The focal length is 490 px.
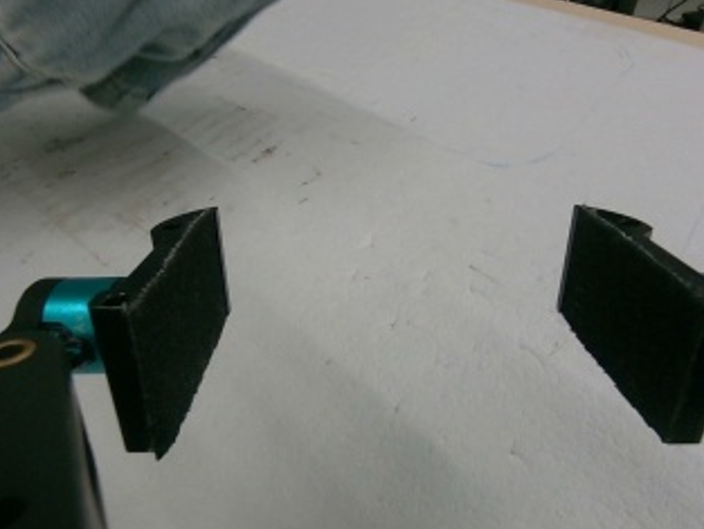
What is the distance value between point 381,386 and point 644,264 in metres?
0.099

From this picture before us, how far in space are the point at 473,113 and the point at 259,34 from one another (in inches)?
7.10

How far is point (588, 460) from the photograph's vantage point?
0.147 metres

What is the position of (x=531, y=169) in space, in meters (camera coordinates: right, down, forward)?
(0.089, -0.047, 0.241)

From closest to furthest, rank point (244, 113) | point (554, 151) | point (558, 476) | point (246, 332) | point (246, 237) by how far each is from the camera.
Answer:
point (558, 476) < point (246, 332) < point (246, 237) < point (554, 151) < point (244, 113)

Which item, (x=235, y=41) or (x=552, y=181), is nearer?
(x=552, y=181)

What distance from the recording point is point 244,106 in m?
0.292

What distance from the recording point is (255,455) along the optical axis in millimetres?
152

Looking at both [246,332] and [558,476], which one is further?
[246,332]

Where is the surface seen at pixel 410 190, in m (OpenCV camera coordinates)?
(0.028, -0.036, 0.234)

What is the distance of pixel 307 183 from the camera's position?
24.1 centimetres

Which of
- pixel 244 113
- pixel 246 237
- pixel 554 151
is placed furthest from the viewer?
pixel 244 113

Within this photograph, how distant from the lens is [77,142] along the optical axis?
0.892 feet

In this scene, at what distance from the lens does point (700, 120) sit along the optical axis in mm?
264

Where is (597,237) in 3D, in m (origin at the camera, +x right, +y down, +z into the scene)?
(0.050, -0.006, 0.100)

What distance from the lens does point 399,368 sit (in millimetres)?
171

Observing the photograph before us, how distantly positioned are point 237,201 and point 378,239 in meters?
0.072

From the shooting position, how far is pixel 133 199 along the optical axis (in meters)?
0.237

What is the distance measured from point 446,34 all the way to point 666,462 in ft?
0.996

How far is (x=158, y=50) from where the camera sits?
0.686 ft

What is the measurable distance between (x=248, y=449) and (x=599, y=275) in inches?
4.49

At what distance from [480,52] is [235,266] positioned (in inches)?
9.15

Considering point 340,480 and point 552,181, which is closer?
point 340,480
